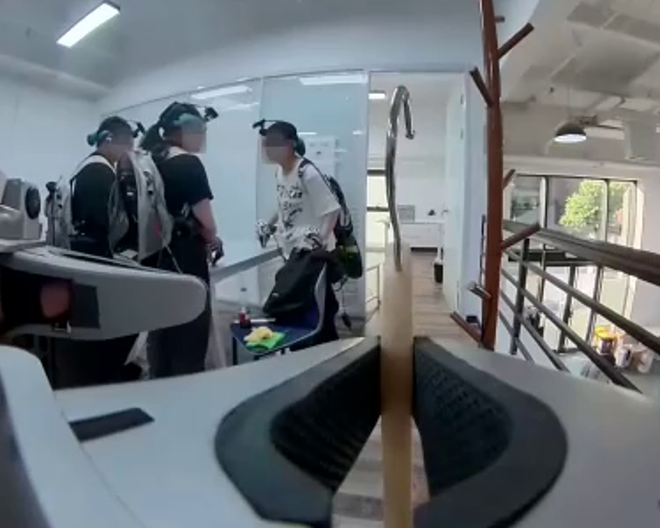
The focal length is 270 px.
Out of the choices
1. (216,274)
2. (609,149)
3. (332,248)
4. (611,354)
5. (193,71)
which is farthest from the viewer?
(611,354)

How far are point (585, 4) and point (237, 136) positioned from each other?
4418 millimetres

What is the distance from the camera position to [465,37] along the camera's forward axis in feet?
5.481

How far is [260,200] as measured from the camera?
9.014ft

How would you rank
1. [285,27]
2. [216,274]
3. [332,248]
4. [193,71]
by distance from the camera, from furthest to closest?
1. [193,71]
2. [285,27]
3. [332,248]
4. [216,274]

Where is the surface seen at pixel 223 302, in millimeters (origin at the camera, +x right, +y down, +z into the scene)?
(-1181, 443, 3046)

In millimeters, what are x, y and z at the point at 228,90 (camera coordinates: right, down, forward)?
(-1239, -1850, 2634)

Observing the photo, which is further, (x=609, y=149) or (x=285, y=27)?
(x=609, y=149)

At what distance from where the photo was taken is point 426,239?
5.404 meters

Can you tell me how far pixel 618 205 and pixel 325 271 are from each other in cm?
718.4

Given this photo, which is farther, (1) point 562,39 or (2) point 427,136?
(2) point 427,136

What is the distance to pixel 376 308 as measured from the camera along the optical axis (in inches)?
113.98

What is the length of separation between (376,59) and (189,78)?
2311 millimetres

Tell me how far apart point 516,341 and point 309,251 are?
4.771 ft

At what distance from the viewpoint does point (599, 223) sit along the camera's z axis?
419.9 cm

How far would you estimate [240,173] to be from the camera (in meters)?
2.781

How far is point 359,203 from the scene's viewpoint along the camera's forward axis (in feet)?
7.894

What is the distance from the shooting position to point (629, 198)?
12.161ft

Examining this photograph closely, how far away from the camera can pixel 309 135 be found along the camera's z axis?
2.408 metres

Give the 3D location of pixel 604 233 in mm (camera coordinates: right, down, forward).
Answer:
(6350, -392, 4201)

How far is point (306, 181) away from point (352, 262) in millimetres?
681

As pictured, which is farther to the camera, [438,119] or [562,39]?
[438,119]

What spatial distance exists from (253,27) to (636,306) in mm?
8902
